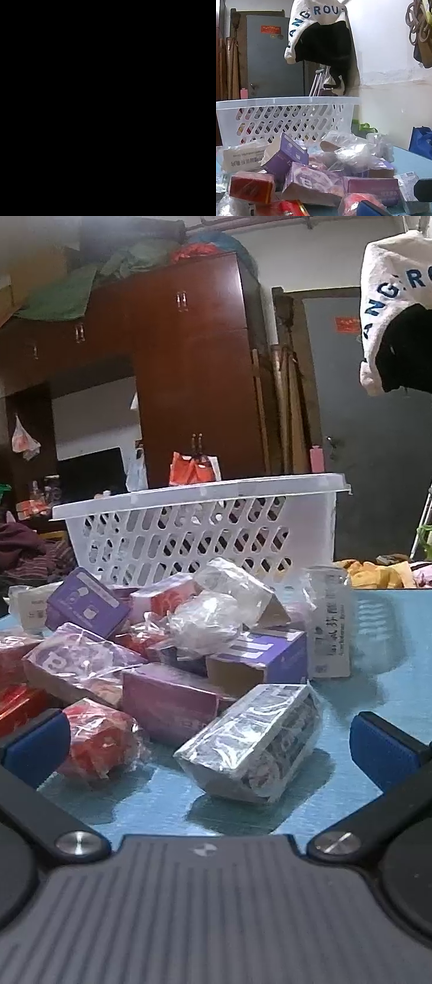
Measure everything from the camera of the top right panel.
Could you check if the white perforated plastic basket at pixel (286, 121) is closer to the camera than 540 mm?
yep
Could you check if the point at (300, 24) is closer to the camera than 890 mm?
nope
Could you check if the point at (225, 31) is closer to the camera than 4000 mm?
yep
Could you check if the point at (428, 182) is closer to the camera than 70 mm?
nope
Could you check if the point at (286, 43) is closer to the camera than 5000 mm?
yep
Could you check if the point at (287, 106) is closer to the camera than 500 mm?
yep
